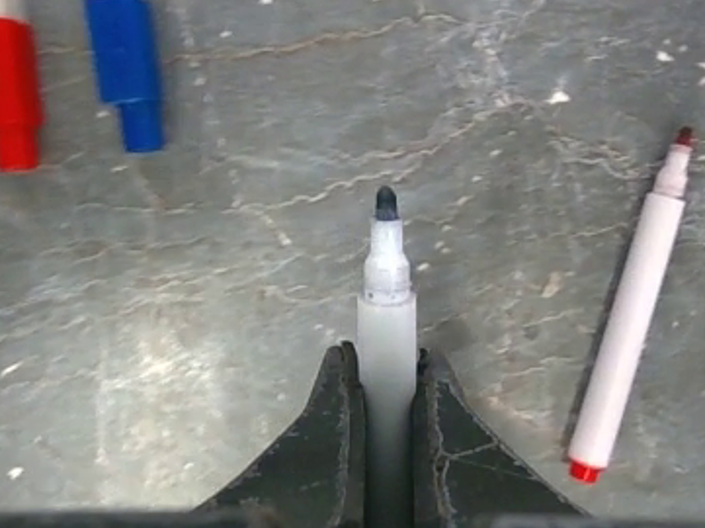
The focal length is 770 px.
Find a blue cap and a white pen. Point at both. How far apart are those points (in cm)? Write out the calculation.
Blue cap: at (120, 16), depth ≈ 16.8 cm
White pen: at (620, 354), depth ≈ 18.1 cm
Offset across the image ≈ 13.7 cm
Depth offset = 18.1 − 16.8 = 1.3 cm
Straight-line distance = √(offset across the image² + depth offset²) = √(13.7² + 1.3²) = 13.8 cm
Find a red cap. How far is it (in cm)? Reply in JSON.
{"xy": [584, 472], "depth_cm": 18.5}
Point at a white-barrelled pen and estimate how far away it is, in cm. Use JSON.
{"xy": [389, 300], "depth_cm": 13.9}
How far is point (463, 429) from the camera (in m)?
0.102
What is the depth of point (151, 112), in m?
0.174
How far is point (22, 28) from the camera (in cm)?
17.4
